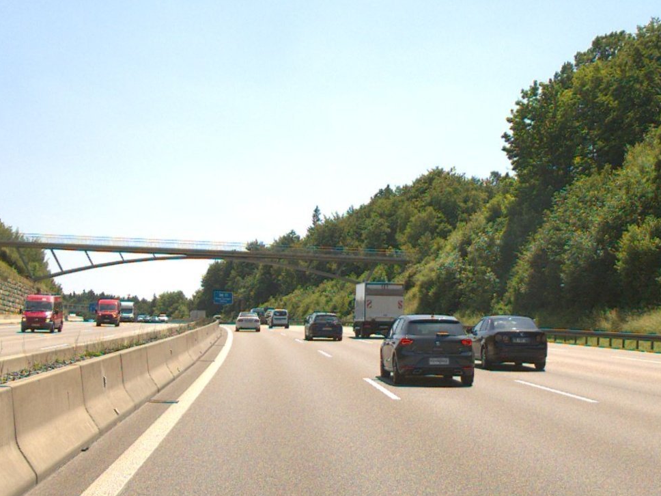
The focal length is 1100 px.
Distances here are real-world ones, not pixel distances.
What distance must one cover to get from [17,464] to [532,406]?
1101 cm

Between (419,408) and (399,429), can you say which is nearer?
(399,429)

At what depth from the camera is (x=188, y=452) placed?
1155 centimetres

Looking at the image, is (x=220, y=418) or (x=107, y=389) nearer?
(x=107, y=389)

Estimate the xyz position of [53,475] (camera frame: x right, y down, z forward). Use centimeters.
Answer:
(-252, 197, 989)

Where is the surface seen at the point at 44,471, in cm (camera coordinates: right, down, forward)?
(-251, 187, 953)

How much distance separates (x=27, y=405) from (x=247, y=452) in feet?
9.57

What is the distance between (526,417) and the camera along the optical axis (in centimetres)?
1606

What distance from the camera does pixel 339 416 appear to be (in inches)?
627

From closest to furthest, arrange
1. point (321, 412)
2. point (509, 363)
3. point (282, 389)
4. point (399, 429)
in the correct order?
point (399, 429) → point (321, 412) → point (282, 389) → point (509, 363)

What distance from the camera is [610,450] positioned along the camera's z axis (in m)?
12.3

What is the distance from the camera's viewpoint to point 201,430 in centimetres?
1387

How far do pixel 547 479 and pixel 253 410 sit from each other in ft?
24.1

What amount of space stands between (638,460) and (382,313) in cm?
5257

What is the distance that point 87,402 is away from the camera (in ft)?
42.0

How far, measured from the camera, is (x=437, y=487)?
31.8ft

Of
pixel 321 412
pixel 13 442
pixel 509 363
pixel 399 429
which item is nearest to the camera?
pixel 13 442

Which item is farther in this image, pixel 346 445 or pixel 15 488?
pixel 346 445

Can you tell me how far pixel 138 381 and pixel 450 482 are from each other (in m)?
8.96

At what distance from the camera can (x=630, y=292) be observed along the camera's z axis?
2730 inches

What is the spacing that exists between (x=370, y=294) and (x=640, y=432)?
4996 cm

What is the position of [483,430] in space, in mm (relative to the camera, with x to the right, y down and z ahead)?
(1999, 2275, 14439)

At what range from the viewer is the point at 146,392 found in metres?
17.8
